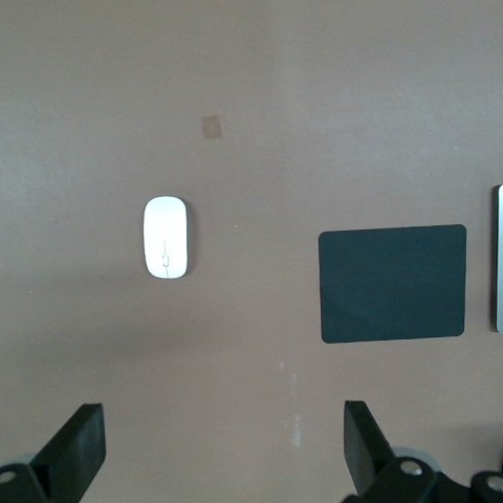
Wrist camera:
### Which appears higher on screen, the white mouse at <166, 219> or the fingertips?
the white mouse at <166, 219>

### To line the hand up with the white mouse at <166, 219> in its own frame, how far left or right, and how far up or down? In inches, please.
left by 4 in / up by 3 in

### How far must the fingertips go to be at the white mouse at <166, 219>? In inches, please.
16 in

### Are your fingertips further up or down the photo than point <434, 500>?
up

